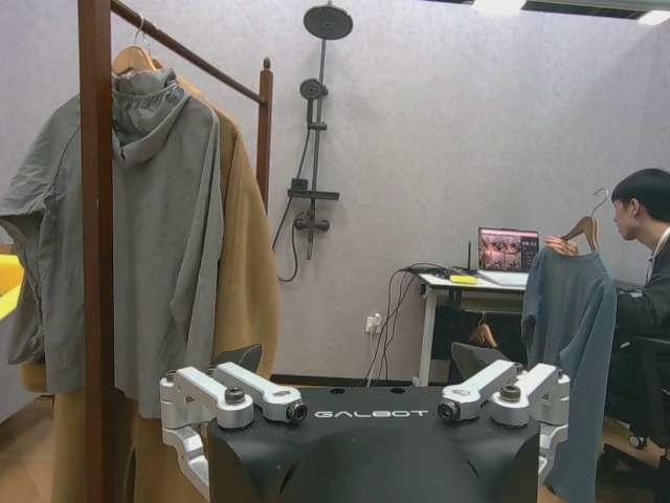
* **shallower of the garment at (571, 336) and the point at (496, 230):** garment at (571, 336)
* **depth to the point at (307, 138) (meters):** 2.23
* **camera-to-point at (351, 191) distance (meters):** 2.29
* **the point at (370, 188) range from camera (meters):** 2.29
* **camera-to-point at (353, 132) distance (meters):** 2.25
